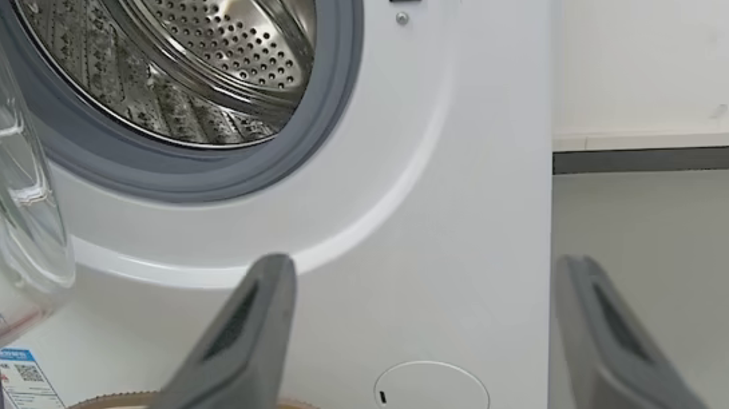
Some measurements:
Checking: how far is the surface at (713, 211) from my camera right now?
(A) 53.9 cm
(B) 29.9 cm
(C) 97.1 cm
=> (C)
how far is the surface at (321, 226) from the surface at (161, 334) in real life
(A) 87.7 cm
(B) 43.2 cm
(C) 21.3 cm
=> (C)
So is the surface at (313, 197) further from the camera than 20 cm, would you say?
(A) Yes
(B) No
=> (A)
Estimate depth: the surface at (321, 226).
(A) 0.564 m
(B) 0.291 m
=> (A)
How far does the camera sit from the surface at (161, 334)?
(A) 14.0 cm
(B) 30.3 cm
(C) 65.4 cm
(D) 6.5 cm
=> (C)
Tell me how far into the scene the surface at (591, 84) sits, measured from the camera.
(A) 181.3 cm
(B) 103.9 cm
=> (B)
